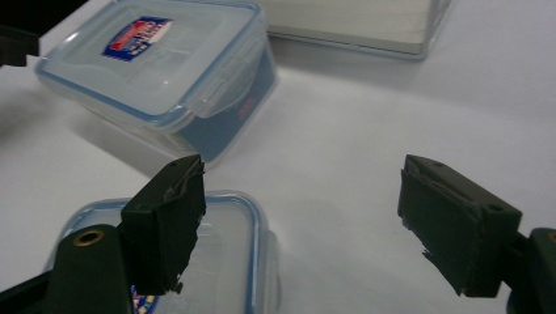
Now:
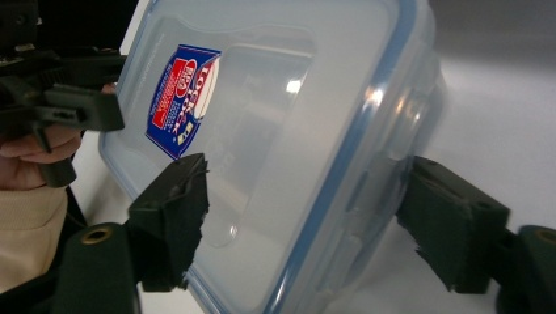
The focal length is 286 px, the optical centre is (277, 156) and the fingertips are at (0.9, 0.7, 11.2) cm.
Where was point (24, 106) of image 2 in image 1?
out of view
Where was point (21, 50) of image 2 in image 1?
out of view
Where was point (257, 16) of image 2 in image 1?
[195, 10]
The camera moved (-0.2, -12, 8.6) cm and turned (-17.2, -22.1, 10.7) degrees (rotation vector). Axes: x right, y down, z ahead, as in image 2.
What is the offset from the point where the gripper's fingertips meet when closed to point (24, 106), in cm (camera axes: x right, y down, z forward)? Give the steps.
Same point in image 1: out of view, so can't triangulate
Depth by eye: about 16.2 cm
Right of the camera: about -14.5 cm
Down from the camera: about -2.9 cm
From the fingertips = (right, down, depth) - fingertips = (-14.5, -2.9, 16.2) - (0.9, 0.7, 11.2) = (-15.4, -3.6, 5.0) cm
If I closed now, would that point be between the fingertips? no
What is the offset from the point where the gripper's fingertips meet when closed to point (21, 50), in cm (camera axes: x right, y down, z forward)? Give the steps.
Same point in image 1: out of view, so can't triangulate
Depth by eye: about 21.1 cm
Right of the camera = (x - centre x) * depth / focal length = (21 - 277) * 21.1 / 286 = -18.9 cm
Down from the camera = (y - centre y) * depth / focal length = (50 - 156) * 21.1 / 286 = -7.8 cm
From the fingertips = (right, down, depth) - fingertips = (-18.9, -7.8, 21.1) - (0.9, 0.7, 11.2) = (-19.8, -8.5, 9.9) cm
If I closed now, would that point be between the fingertips? no
